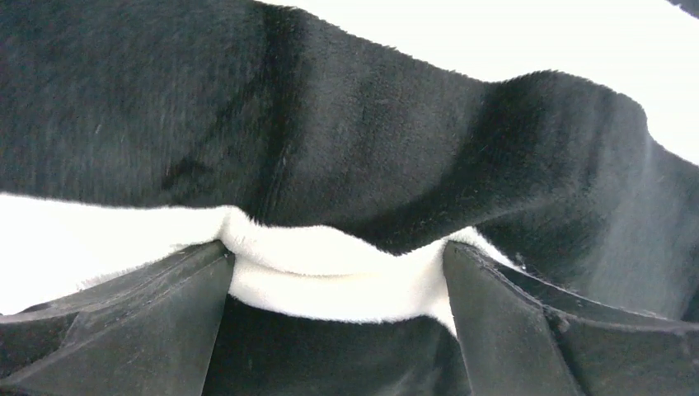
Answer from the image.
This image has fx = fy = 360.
The pillowcase seen at (346, 148) from the surface at (447, 76), distance? (in centimetres) 4.9 cm
Depth of the pillowcase seen at (346, 148) from the viewer? (in centimetres) 12.8 cm
Where along the depth axis is the surface at (339, 125), counting from the camera? (in centimetres) 12.7 cm
Please compare the surface at (163, 360) and the surface at (463, 292) and say which is nearer to the camera. the surface at (163, 360)
For this image, determine the depth of the surface at (259, 56). (in centimetres) 12.2 cm
Range to the surface at (447, 76)? (in centimetres) 13.7 cm
